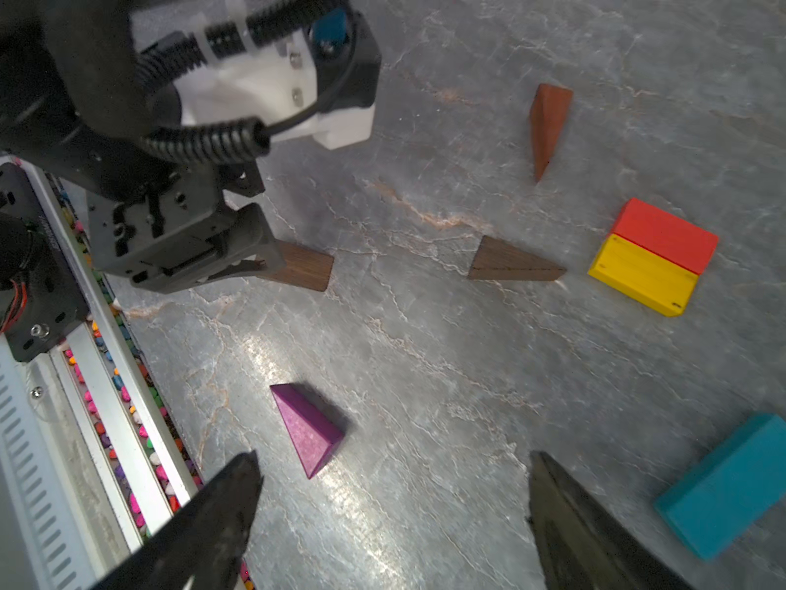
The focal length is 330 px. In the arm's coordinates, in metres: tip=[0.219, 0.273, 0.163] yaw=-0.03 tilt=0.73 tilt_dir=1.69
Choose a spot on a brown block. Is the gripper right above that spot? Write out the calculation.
Brown block: pixel (501, 263)
Going straight down, the gripper lands at: (414, 421)
Gap right in the image ≈ 0.062 m
Gap up in the image ≈ 0.099 m
Image right, in the arm's axes = (cos(yaw), sin(yaw)) = (cos(-0.03), sin(-0.03)) = (1.000, -0.030)
Image up, in the arm's axes = (-sin(yaw), cos(yaw)) = (0.030, 1.000)
Move = gap right × image right + gap up × image up = 0.062 × (1.000, -0.030) + 0.099 × (0.030, 1.000) = (0.065, 0.097) m
Target = tip + move = (0.219, 0.273) + (0.065, 0.097) = (0.284, 0.370) m
Length of the move = √(0.065² + 0.097²) = 0.117 m
Lined up (within 0.02 m)? 0.117 ≥ 0.02, so no
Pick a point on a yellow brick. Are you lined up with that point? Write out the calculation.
Yellow brick: pixel (629, 269)
Going straight down, the gripper lands at: (414, 421)
Gap right in the image ≈ 0.150 m
Gap up in the image ≈ 0.097 m
Image right, in the arm's axes = (cos(yaw), sin(yaw)) = (cos(-0.03), sin(-0.03)) = (1.000, -0.030)
Image up, in the arm's axes = (-sin(yaw), cos(yaw)) = (0.030, 1.000)
Move = gap right × image right + gap up × image up = 0.150 × (1.000, -0.030) + 0.097 × (0.030, 1.000) = (0.153, 0.092) m
Target = tip + move = (0.219, 0.273) + (0.153, 0.092) = (0.372, 0.365) m
Length of the move = √(0.153² + 0.092²) = 0.179 m
Lined up (within 0.02 m)? 0.179 ≥ 0.02, so no
